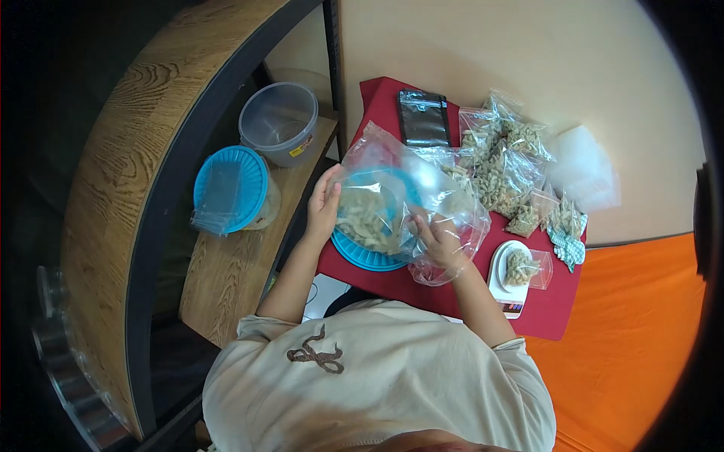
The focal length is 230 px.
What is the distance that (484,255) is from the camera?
456 millimetres

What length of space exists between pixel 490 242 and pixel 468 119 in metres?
0.28

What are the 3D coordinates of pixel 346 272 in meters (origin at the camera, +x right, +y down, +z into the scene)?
(-0.023, 0.101, 0.453)

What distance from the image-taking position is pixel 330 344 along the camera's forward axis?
0.22 metres

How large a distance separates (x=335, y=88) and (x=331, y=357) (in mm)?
648

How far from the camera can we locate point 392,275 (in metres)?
0.45

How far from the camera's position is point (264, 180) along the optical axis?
486 mm

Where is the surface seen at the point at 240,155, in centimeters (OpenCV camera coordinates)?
(-28.7, -16.4, 49.8)

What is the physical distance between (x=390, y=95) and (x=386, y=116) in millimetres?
64

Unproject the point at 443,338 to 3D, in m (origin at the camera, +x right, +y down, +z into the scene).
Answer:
(0.104, 0.141, 0.242)

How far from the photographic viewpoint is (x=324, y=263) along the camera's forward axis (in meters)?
0.45

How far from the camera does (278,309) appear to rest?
1.202 feet

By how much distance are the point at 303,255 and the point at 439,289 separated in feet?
0.95

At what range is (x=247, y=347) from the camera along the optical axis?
20.7 cm

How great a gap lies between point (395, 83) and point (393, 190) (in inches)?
12.16

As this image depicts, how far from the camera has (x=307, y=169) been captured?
0.70 m

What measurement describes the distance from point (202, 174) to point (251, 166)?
0.14 meters

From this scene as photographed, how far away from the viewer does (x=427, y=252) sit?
1.166 ft
